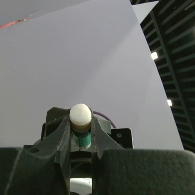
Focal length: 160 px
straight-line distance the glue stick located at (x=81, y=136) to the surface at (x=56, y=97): 0.71 metres
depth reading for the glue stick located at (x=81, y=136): 0.14 metres
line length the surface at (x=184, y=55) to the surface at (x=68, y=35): 2.04 metres
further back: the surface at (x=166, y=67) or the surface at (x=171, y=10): the surface at (x=166, y=67)
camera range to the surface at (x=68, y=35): 0.83 metres
